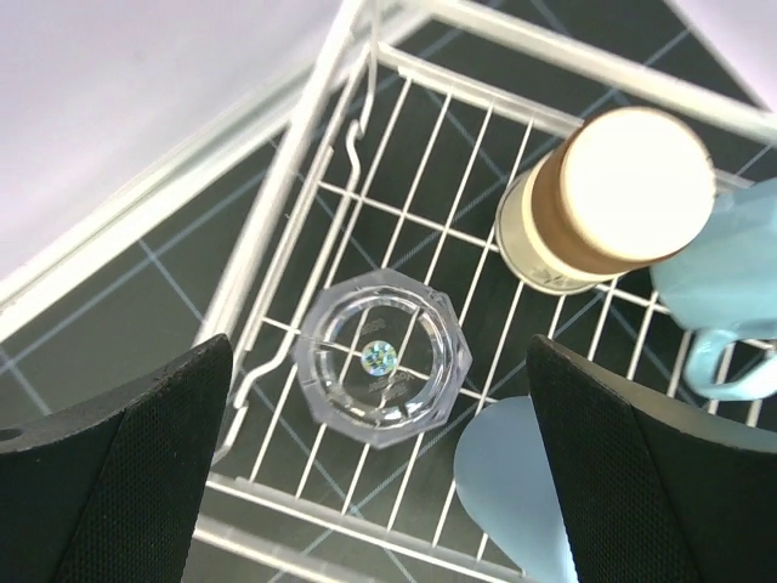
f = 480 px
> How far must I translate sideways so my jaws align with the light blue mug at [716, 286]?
right: 16.8 cm
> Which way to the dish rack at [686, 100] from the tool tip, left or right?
right
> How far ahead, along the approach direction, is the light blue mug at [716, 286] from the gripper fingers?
7.2 cm
